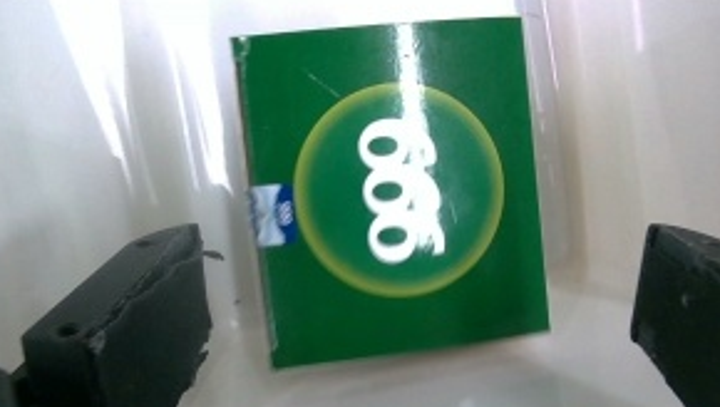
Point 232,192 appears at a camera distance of 8.3 inches.
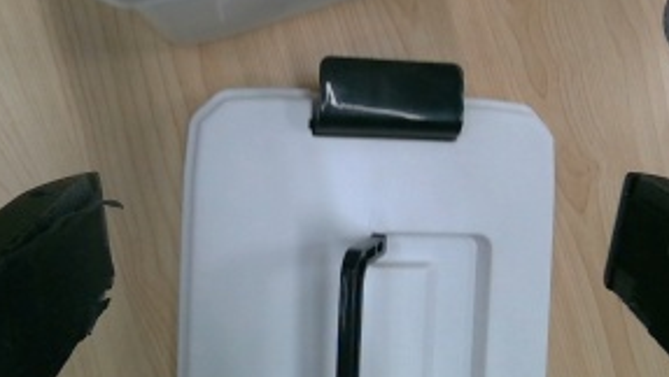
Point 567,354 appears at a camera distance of 11.2 inches.
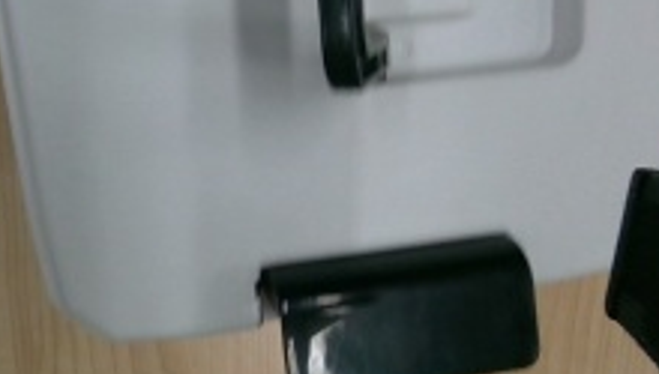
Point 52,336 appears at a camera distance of 11.9 inches.
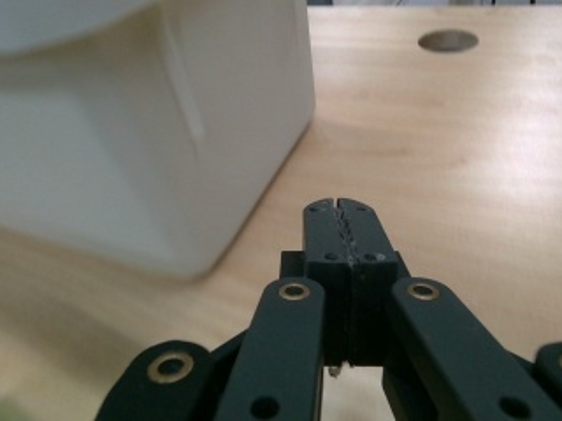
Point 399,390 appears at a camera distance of 2.7 inches.
